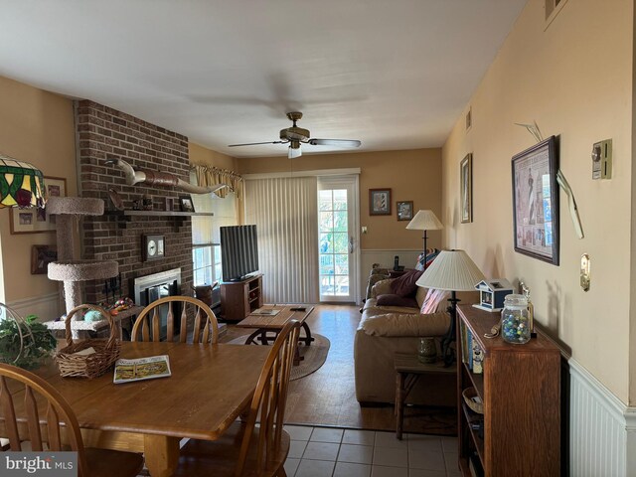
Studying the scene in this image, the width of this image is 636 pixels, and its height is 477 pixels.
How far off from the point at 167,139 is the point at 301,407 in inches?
130

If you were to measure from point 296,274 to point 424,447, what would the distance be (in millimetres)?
4323

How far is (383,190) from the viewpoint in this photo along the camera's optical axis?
629cm

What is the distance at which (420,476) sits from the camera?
2.16 m

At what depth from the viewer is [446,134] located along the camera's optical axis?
514 centimetres

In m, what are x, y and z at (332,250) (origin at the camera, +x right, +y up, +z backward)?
(0.24, -0.20, -6.54)

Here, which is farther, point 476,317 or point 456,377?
point 456,377

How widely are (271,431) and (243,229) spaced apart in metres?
4.41

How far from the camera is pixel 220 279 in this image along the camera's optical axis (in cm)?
609

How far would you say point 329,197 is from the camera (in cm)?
648

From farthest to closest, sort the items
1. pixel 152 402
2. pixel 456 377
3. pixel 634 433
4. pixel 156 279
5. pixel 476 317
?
1. pixel 156 279
2. pixel 456 377
3. pixel 476 317
4. pixel 152 402
5. pixel 634 433

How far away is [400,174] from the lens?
20.5 ft

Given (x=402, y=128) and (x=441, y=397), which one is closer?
(x=441, y=397)

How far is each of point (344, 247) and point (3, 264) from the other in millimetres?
4510

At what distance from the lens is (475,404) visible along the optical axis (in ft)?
6.24

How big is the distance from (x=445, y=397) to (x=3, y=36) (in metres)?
3.55

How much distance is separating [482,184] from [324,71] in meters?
1.52

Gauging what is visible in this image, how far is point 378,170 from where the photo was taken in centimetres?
630

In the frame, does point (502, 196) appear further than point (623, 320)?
Yes

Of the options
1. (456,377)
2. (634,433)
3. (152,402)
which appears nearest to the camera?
(634,433)

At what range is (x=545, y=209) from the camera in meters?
1.79

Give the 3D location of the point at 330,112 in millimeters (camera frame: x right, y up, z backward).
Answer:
(123, 1240, -3949)

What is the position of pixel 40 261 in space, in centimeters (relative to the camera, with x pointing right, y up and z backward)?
(-217, -18, -313)
